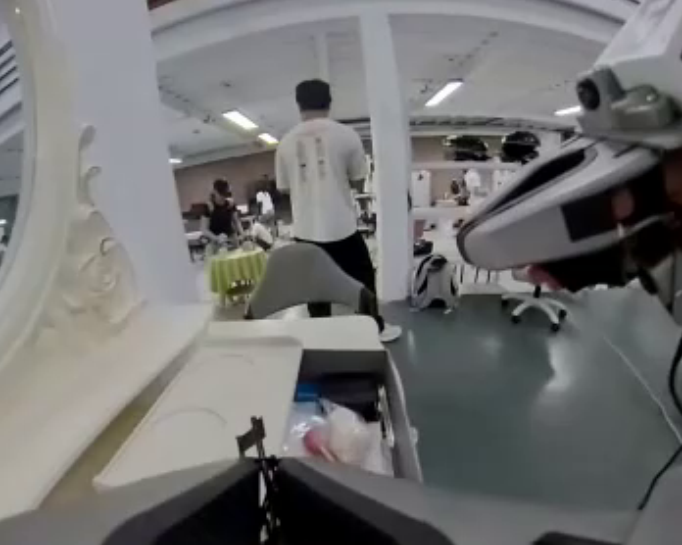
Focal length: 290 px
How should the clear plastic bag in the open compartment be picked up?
Pinch a loose fold of the plastic gently and lift it straight up so it doesn't tear or snag.
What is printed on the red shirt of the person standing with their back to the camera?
The shirt is white, not red.
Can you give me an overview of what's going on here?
A white table with an ornate carved frame stands in the foreground, and its open compartment holds plastic bags and other small items. Behind it is a grey chair, and a person in a dark cap stands facing away. The large room beyond has white pillars, a grey-green floor, ceiling lights and more people working in the background.
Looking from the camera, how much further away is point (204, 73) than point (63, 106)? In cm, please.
238.4 cm
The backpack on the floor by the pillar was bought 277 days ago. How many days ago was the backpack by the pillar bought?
It was bought 277 days ago.
